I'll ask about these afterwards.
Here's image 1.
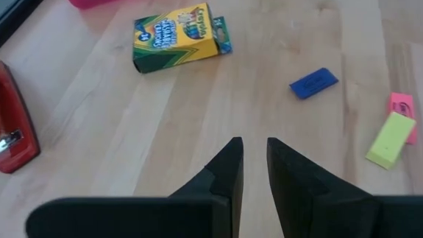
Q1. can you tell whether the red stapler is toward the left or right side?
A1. left

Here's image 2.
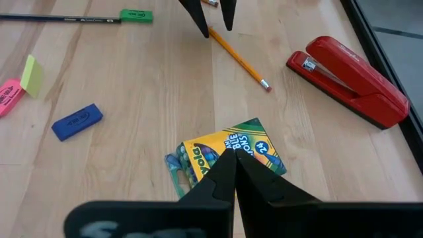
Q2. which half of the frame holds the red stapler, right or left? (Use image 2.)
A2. right

